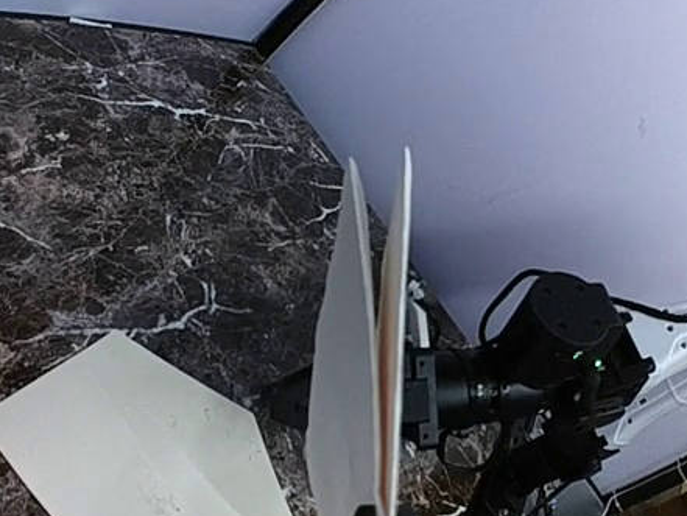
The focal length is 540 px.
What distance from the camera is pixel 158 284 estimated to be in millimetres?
430

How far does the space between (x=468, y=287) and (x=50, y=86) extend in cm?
65.1

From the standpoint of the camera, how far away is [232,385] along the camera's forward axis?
1.404 ft

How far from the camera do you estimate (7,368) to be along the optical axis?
29.3 cm

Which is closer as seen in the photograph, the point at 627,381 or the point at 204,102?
the point at 627,381

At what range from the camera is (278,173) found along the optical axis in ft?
2.178

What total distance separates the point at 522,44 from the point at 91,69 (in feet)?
1.931

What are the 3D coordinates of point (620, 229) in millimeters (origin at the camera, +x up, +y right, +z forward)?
(39, 404, 707)

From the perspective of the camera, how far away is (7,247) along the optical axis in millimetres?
338

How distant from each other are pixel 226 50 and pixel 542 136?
0.491 m

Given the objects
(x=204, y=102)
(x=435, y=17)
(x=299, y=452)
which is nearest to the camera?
(x=299, y=452)

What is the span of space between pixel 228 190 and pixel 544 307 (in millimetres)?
373

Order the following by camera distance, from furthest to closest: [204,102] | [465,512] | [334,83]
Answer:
1. [334,83]
2. [204,102]
3. [465,512]

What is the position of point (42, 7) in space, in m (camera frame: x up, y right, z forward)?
(0.282, -0.349, 0.501)

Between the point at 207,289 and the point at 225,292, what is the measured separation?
1.8cm

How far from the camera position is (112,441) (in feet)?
1.051

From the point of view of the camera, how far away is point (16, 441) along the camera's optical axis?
0.269 meters

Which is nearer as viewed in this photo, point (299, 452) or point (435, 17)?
point (299, 452)

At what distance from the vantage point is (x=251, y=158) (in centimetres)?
64.3

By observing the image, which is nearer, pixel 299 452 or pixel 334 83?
pixel 299 452

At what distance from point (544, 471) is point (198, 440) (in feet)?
1.416

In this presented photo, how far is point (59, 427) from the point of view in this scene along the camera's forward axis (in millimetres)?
297

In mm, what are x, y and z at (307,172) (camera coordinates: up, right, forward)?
(117, -49, 726)
